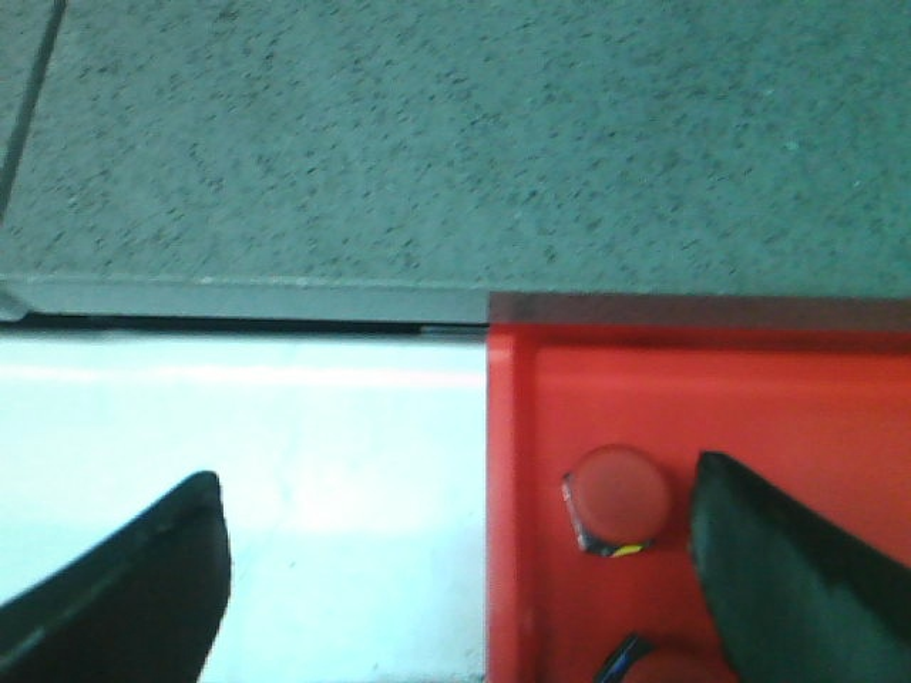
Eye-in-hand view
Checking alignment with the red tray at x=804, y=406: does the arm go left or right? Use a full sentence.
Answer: Relative to the end effector, the red tray at x=804, y=406 falls on the right.
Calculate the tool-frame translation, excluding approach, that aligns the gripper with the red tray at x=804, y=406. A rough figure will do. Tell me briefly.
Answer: You'd move 17cm right and 9cm down.
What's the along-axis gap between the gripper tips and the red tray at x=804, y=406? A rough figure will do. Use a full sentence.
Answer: Along the tool axis, the red tray at x=804, y=406 sits beyond the tool tip by 21cm.
